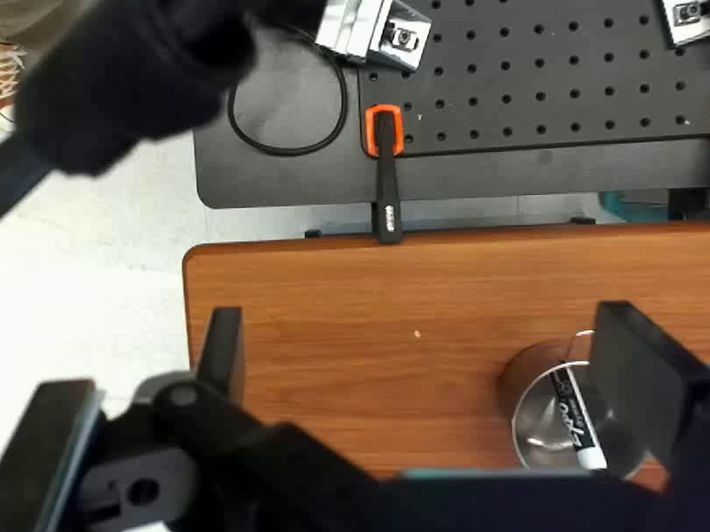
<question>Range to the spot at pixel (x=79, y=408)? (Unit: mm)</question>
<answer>105 mm, roughly.</answer>
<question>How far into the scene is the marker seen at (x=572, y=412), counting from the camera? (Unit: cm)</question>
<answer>The marker seen at (x=572, y=412) sits about 48.9 cm away.</answer>
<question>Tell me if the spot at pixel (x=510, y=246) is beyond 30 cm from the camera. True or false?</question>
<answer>true</answer>
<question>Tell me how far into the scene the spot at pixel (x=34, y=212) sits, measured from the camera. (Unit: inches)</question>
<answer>About 53.8 in from the camera.</answer>
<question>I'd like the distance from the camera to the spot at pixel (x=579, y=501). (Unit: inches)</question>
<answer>Roughly 3.8 in from the viewpoint.</answer>
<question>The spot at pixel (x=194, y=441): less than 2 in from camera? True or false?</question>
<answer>false</answer>
